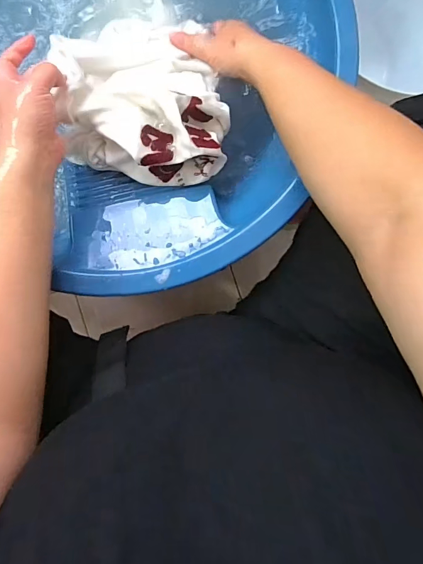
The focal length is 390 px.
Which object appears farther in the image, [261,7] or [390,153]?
[261,7]

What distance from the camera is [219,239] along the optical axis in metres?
0.385

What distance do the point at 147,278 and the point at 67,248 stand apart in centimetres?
8.9

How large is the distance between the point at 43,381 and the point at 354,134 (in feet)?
0.983

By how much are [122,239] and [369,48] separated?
2.186 feet

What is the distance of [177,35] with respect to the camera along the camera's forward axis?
0.387 meters

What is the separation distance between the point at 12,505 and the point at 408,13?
0.833 m

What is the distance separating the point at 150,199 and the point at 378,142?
0.695 ft

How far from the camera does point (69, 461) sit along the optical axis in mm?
292

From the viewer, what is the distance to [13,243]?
28.0cm

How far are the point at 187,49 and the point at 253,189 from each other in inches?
6.86

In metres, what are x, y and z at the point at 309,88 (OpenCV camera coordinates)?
(0.083, -0.165, 0.316)

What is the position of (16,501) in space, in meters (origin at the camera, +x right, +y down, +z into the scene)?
(-0.119, 0.125, 0.257)

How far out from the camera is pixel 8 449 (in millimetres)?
273

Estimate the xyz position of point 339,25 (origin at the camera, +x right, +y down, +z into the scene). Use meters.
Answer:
(0.130, -0.259, 0.365)

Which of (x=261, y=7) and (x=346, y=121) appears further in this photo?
(x=261, y=7)

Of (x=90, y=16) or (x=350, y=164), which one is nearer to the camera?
(x=350, y=164)

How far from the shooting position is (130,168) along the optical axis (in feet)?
1.233

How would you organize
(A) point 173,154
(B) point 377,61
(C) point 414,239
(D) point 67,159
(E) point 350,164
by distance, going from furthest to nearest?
(B) point 377,61, (D) point 67,159, (A) point 173,154, (E) point 350,164, (C) point 414,239

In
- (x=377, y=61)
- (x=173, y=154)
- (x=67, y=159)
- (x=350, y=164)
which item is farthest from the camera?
(x=377, y=61)

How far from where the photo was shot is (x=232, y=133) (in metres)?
0.446

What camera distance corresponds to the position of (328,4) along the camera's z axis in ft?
1.191

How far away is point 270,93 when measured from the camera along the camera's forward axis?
1.134 feet
